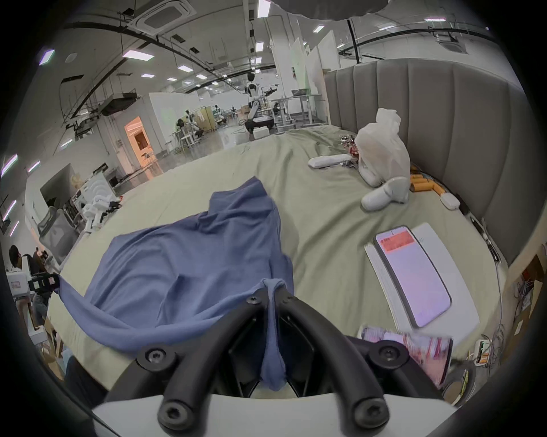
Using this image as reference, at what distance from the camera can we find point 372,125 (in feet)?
0.977

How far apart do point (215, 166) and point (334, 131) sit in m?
0.623

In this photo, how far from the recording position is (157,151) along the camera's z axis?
5369 millimetres

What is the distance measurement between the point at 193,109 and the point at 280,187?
7.641 m

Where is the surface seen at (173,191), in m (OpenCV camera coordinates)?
(-0.429, -0.119, 0.601)

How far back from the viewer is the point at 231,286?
0.721ft

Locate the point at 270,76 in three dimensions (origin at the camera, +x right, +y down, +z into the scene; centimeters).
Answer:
(-13.3, -531.4, 449.6)

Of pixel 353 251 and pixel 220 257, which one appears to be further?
pixel 220 257

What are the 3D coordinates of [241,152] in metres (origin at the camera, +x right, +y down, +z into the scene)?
(-0.166, -0.344, 0.776)

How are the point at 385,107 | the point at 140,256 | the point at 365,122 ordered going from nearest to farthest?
the point at 140,256 → the point at 385,107 → the point at 365,122

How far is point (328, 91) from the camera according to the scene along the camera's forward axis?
715 mm

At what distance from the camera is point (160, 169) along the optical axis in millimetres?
3783

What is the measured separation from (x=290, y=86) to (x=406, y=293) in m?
5.936

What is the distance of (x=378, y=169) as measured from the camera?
0.324 meters

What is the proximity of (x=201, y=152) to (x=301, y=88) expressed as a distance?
9.566ft

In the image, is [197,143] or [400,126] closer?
[400,126]

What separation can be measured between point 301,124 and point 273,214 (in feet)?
12.916

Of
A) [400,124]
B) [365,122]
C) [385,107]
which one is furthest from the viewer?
[365,122]

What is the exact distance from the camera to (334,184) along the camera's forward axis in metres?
0.379

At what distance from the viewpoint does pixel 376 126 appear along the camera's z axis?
28.4 centimetres

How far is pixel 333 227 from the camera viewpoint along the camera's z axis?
27.8cm

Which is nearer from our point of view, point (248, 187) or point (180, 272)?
point (180, 272)

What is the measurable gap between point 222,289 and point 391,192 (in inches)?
14.34
